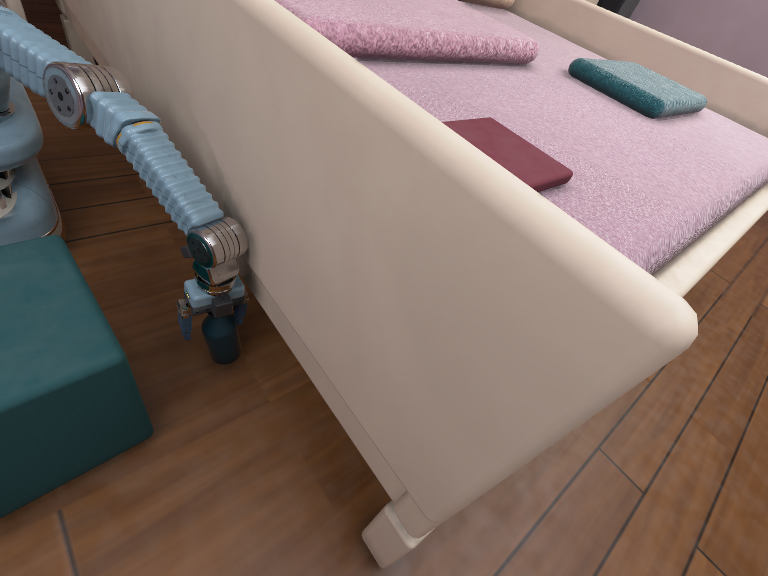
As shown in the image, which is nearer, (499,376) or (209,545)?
(499,376)

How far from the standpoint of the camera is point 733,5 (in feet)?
8.455

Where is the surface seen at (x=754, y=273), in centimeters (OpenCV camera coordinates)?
(182.2, -7.1, 190.8)

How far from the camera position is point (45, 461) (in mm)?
580

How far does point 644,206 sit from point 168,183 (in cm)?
80.6

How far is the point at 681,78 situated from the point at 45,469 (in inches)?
93.20

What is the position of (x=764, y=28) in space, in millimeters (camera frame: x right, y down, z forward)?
(2458, -1677, 2505)

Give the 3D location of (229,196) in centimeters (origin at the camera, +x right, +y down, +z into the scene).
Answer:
(-26.5, -15.7, 66.6)

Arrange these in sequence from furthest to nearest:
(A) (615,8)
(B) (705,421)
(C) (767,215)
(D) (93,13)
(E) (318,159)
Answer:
(A) (615,8), (C) (767,215), (B) (705,421), (D) (93,13), (E) (318,159)

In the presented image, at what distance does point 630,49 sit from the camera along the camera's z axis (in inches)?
68.56

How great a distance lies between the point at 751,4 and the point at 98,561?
13.438 ft

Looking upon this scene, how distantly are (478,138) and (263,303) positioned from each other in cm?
49.8

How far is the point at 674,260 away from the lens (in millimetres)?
741

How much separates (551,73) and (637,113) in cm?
29.0

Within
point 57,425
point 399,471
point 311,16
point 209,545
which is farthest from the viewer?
point 311,16

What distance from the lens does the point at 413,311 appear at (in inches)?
14.78

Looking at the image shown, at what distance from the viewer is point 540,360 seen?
11.03 inches

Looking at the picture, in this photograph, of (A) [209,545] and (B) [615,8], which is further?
(B) [615,8]

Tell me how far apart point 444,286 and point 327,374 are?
31.3 cm

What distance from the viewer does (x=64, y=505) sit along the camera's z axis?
63.6cm

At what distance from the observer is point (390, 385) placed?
0.452 meters

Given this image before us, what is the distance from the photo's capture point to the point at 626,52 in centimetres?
175.6

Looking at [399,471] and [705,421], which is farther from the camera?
[705,421]
